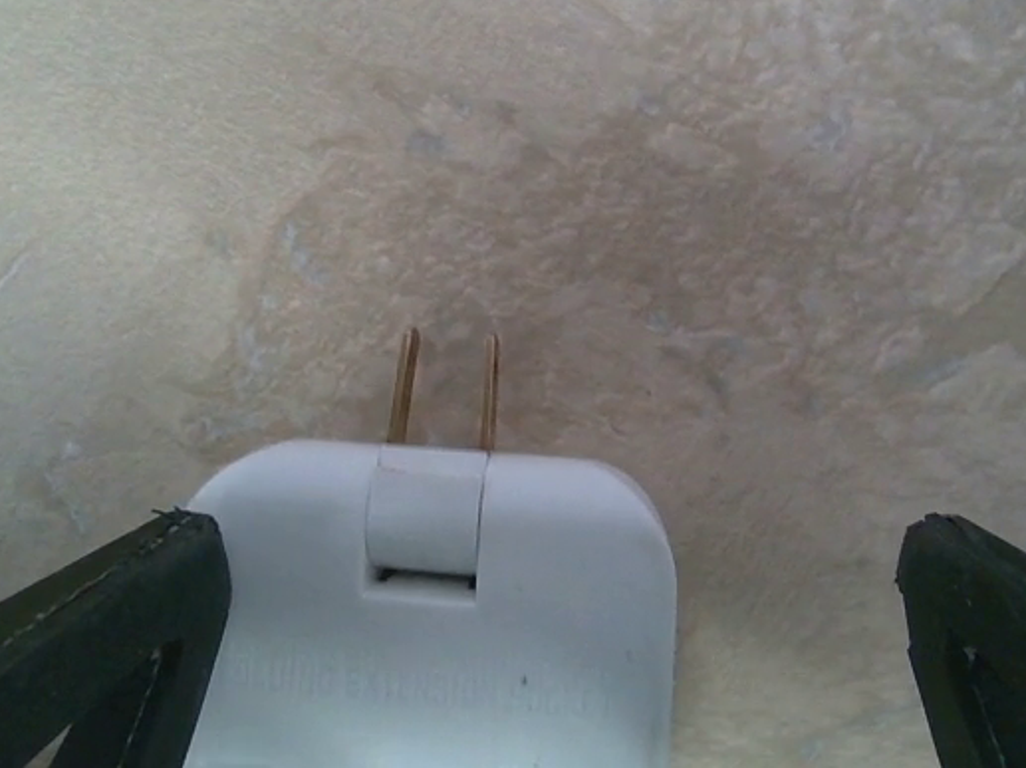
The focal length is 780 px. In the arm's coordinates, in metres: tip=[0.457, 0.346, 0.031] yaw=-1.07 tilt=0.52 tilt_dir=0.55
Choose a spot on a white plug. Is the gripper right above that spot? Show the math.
White plug: pixel (433, 610)
Spot straight below the gripper: (561, 556)
Gap right in the picture ≈ -0.015 m
Gap up in the picture ≈ -0.007 m
Picture right, in the arm's axes = (cos(yaw), sin(yaw)) = (cos(-1.07), sin(-1.07)) = (0.480, -0.877)
Picture up, in the arm's axes = (-sin(yaw), cos(yaw)) = (0.877, 0.480)
Move = gap right × picture right + gap up × picture up = -0.015 × (0.480, -0.877) + (-0.007) × (0.877, 0.480) = (-0.013, 0.010) m
Goal = tip + move = (0.457, 0.346) + (-0.013, 0.010) = (0.444, 0.356) m
Length of the move = √((-0.013)² + 0.010²) = 0.016 m
Lined up (within 0.02 m)? 0.016 < 0.02, so yes
